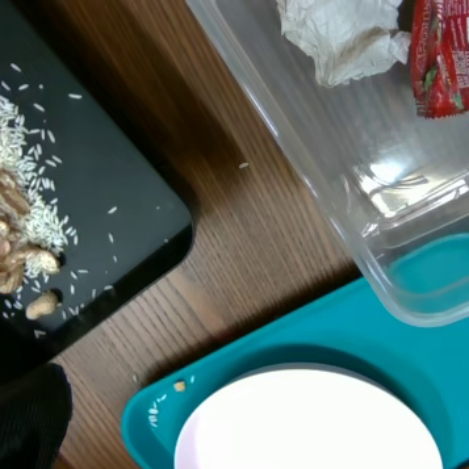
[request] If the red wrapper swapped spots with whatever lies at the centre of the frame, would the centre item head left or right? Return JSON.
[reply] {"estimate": "right"}
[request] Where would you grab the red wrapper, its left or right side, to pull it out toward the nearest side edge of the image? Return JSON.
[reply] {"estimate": "right"}
